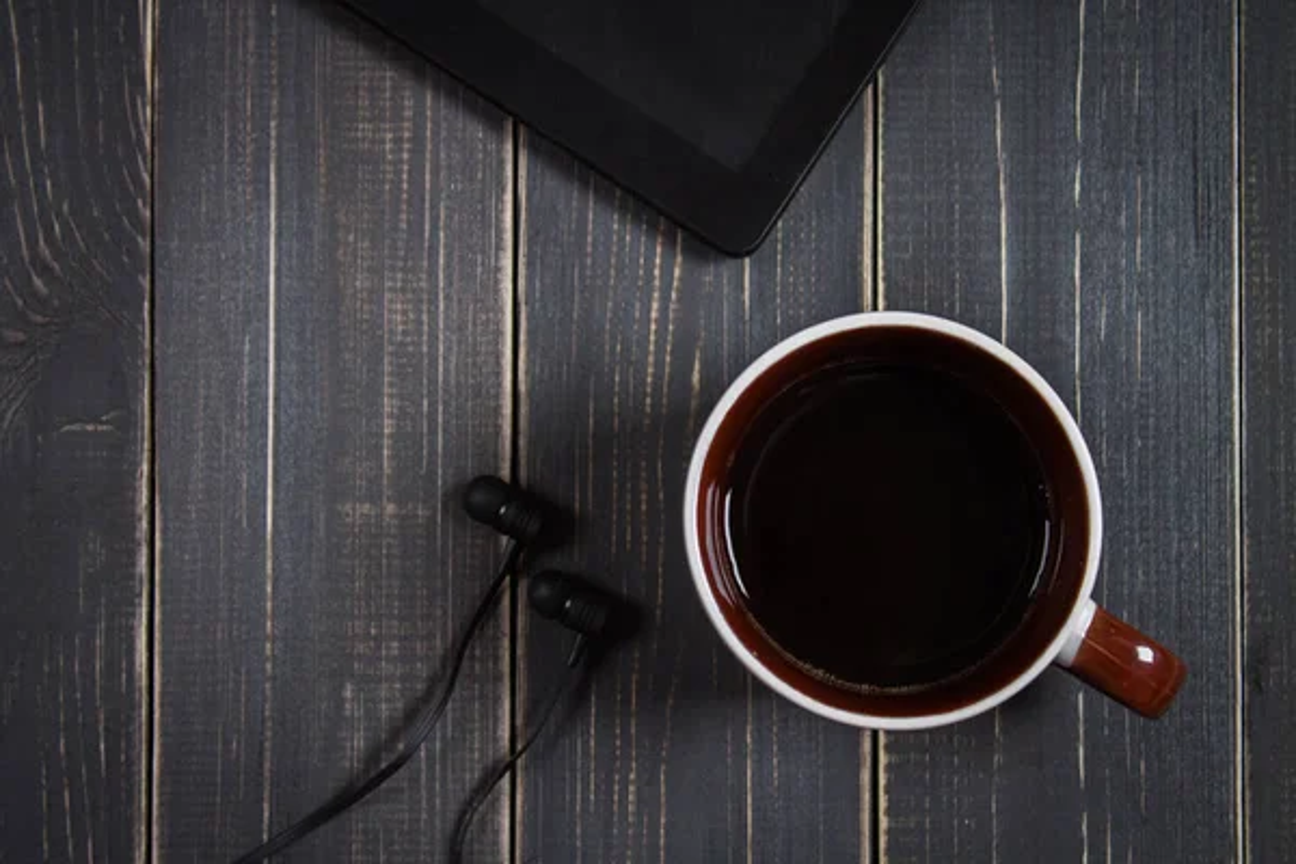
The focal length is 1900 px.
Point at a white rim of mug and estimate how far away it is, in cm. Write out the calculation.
Position in the image: (975, 342)
Edge pixels: (737, 381), (1057, 653)
Span in the image = √((1057 − 737)² + (653 − 381)²) = 420 px
Real span ≈ 8.5 cm
Depth = focal length × real span ÷ span in the image = 1900 × 8.5 ÷ 420 = 38.5 cm
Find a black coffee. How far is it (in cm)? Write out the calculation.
Position in the image: (886, 523)
Edge pixels: (804, 381), (973, 666)
Span in the image = √((973 − 804)² + (666 − 381)²) = 331 px
Real span ≈ 7.2 cm
Depth = focal length × real span ÷ span in the image = 1900 × 7.2 ÷ 331 = 41.3 cm
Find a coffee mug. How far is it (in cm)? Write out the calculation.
Position in the image: (906, 530)
Edge pixels: (716, 409), (1169, 698)
Span in the image = √((1169 − 716)² + (698 − 409)²) = 537 px
Real span ≈ 11.6 cm
Depth = focal length × real span ÷ span in the image = 1900 × 11.6 ÷ 537 = 41.0 cm
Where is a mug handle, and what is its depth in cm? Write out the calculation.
Position in the image: (1122, 662)
Edge pixels: (1074, 631), (1173, 696)
Span in the image = √((1173 − 1074)² + (696 − 631)²) = 118 px
Real span ≈ 2.4 cm
Depth = focal length × real span ÷ span in the image = 1900 × 2.4 ÷ 118 = 38.6 cm
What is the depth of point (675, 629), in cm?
45.5
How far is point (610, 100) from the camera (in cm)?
45.1
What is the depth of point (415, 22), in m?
0.452
